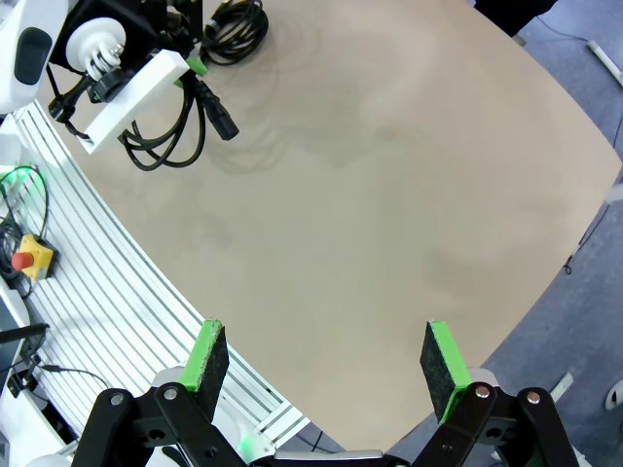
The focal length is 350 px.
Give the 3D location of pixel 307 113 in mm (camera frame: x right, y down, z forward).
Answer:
(-6, -166, 434)

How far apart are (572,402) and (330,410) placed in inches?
59.05

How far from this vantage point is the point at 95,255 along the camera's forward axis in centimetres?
62.5

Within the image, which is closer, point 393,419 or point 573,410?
point 393,419

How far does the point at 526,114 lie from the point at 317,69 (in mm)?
294

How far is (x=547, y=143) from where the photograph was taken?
1.313 feet

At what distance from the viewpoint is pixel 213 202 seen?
1.461 feet

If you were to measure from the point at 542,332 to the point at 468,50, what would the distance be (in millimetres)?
1275

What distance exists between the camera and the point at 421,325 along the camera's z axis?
16.45 inches

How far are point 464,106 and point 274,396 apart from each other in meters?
0.550

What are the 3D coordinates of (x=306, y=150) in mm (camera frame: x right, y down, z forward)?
(-7, -116, 434)

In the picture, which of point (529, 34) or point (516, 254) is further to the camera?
point (529, 34)

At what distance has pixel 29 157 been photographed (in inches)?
25.77

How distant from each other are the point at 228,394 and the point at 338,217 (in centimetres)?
39.1

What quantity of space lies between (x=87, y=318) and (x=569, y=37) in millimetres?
2208

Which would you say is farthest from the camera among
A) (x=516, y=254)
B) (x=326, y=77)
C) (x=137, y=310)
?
(x=137, y=310)

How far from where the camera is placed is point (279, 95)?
1.438 ft

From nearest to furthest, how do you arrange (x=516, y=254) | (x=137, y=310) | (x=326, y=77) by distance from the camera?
(x=516, y=254) < (x=326, y=77) < (x=137, y=310)

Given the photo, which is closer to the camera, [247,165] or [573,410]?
[247,165]

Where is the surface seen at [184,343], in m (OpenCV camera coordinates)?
(-0.233, 0.184, 0.601)

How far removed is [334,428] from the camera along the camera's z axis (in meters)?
0.426

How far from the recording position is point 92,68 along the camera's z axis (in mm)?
156

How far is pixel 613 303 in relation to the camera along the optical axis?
1.179 meters
